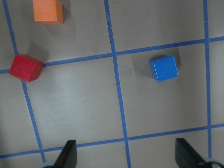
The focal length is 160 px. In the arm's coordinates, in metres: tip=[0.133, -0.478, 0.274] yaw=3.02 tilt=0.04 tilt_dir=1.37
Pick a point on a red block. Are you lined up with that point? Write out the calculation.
Red block: at (25, 68)
Going straight down, the gripper lands at: (117, 91)
Error right in the picture ≈ -0.214 m
Error up in the picture ≈ 0.069 m
Picture right, in the arm's axes = (cos(yaw), sin(yaw)) = (cos(3.02), sin(3.02)) = (-0.993, 0.121)
Picture up, in the arm's axes = (-sin(yaw), cos(yaw)) = (-0.121, -0.993)
Move = error right × picture right + error up × picture up = -0.214 × (-0.993, 0.121) + 0.069 × (-0.121, -0.993) = (0.204, -0.094) m
Goal = tip + move = (0.133, -0.478) + (0.204, -0.094) = (0.337, -0.572) m
Length of the move = √(0.204² + (-0.094)²) = 0.225 m
Lined up (within 0.02 m)? 0.225 ≥ 0.02, so no
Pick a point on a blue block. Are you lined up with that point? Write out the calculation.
Blue block: at (163, 68)
Going straight down, the gripper lands at: (117, 91)
Error right in the picture ≈ 0.106 m
Error up in the picture ≈ 0.062 m
Picture right, in the arm's axes = (cos(yaw), sin(yaw)) = (cos(3.02), sin(3.02)) = (-0.993, 0.121)
Picture up, in the arm's axes = (-sin(yaw), cos(yaw)) = (-0.121, -0.993)
Move = error right × picture right + error up × picture up = 0.106 × (-0.993, 0.121) + 0.062 × (-0.121, -0.993) = (-0.113, -0.049) m
Goal = tip + move = (0.133, -0.478) + (-0.113, -0.049) = (0.020, -0.527) m
Length of the move = √((-0.113)² + (-0.049)²) = 0.123 m
Lined up (within 0.02 m)? 0.123 ≥ 0.02, so no
